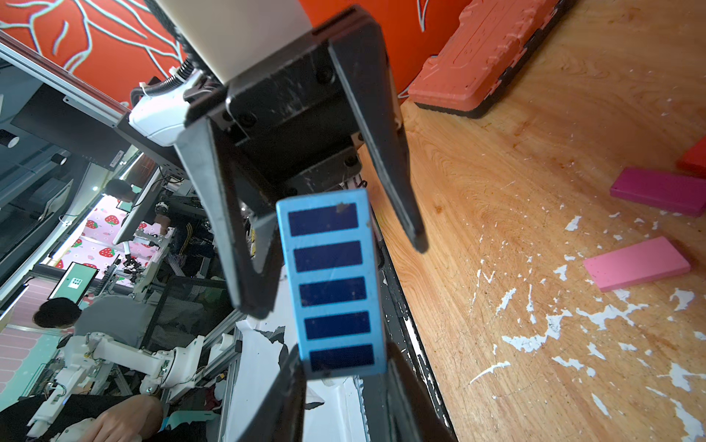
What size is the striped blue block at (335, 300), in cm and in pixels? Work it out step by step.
Real span ≈ 5.8 cm
Opposite edges: (321, 194), (345, 375)
Apparent span = √((345 − 321)² + (375 − 194)²) = 183 px
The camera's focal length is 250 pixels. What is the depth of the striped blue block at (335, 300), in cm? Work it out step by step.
Distance = focal length × real span ÷ apparent span = 250 × 5.8 ÷ 183 = 7.9 cm
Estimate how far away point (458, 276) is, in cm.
35.1
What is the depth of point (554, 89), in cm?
36.7
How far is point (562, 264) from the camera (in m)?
0.273
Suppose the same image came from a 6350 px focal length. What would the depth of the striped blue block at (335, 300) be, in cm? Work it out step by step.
Distance = focal length × real span ÷ apparent span = 6350 × 5.8 ÷ 183 = 201.3 cm
